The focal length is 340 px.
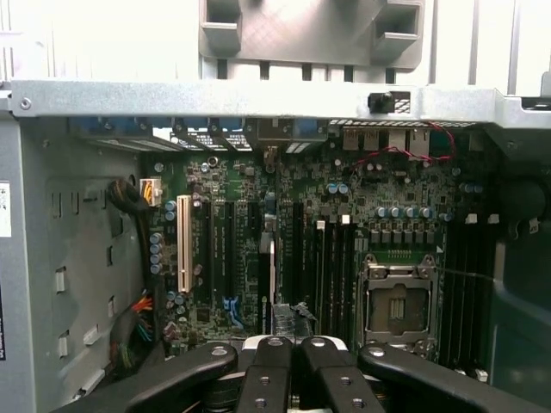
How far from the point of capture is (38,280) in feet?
0.567

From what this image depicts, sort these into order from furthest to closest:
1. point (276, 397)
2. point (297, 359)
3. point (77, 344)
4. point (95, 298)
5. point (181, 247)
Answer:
1. point (181, 247)
2. point (95, 298)
3. point (77, 344)
4. point (297, 359)
5. point (276, 397)

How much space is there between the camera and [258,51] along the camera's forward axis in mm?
312

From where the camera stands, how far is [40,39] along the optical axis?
303 millimetres

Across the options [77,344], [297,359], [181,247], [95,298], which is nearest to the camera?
[297,359]

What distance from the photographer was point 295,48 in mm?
313

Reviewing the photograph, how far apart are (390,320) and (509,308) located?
10.4 centimetres

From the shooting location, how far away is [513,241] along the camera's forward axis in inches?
11.67

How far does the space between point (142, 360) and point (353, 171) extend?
0.761 feet

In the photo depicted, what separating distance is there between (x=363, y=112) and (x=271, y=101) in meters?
0.043

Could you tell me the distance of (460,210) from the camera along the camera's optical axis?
311mm

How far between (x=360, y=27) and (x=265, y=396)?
0.328 meters

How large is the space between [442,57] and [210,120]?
25.3cm

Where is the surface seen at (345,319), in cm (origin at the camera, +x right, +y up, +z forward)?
(6.6, -10.2, 31.6)

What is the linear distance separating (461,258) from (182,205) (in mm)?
261

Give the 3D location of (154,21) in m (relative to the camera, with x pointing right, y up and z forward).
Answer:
(-0.110, 0.173, 0.308)

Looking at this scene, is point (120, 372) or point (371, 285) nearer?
point (120, 372)

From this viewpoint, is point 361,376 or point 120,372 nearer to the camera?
point 361,376

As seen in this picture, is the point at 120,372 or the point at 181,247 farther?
the point at 181,247

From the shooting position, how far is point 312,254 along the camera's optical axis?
0.312 meters

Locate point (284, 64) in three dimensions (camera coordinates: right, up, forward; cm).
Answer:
(0.9, 13.7, 31.7)

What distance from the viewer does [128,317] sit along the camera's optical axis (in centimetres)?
25.9

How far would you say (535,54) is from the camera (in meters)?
0.320
